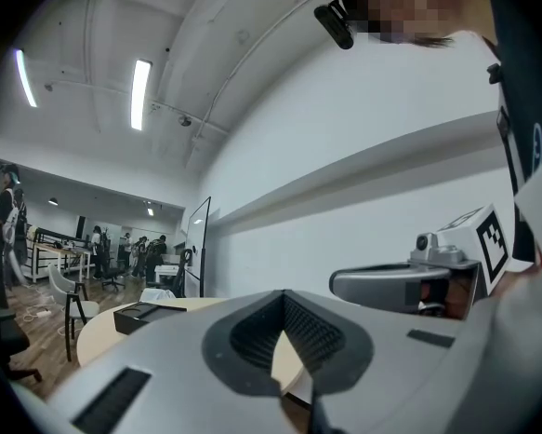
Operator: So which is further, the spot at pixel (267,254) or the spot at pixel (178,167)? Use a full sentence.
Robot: Checking the spot at pixel (267,254) against the spot at pixel (178,167), the farther from the camera turns out to be the spot at pixel (178,167).
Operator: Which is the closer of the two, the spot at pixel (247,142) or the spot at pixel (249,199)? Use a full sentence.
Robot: Looking at the spot at pixel (247,142) and the spot at pixel (249,199), what sits nearer the lens is the spot at pixel (249,199).
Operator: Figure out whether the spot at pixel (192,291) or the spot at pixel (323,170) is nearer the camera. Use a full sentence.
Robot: Looking at the spot at pixel (323,170) and the spot at pixel (192,291), the camera sits closer to the spot at pixel (323,170).
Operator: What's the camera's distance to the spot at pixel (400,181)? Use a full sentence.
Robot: Seen from the camera, the spot at pixel (400,181) lies at a depth of 475 millimeters.
